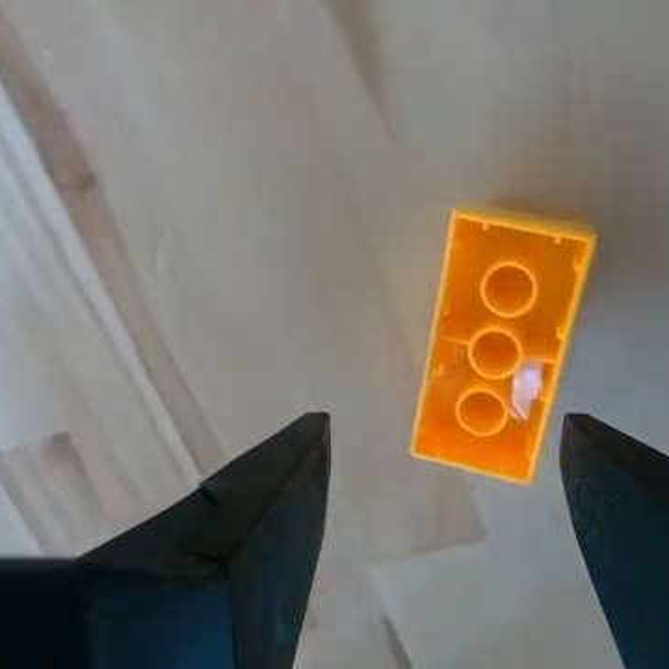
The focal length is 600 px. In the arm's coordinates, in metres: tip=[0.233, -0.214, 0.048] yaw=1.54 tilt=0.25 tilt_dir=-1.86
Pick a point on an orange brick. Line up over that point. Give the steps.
Orange brick: at (502, 348)
Going straight down, the gripper lands at: (480, 379)
Error right in the image ≈ 0.005 m
Error up in the image ≈ 0.007 m
Image right, in the arm's axes = (cos(yaw), sin(yaw)) = (cos(1.54), sin(1.54)) = (0.031, 1.000)
Image up, in the arm's axes = (-sin(yaw), cos(yaw)) = (-1.000, 0.031)
Move = error right · image right + error up · image up = 0.005 · (0.031, 1.000) + 0.007 · (-1.000, 0.031) = (-0.007, 0.005) m
Goal = tip + move = (0.233, -0.214) + (-0.007, 0.005) = (0.226, -0.209) m
Distance to move = √((-0.007)² + 0.005²) = 0.009 m
Already lined up (within 0.02 m)? 0.009 < 0.02, so yes
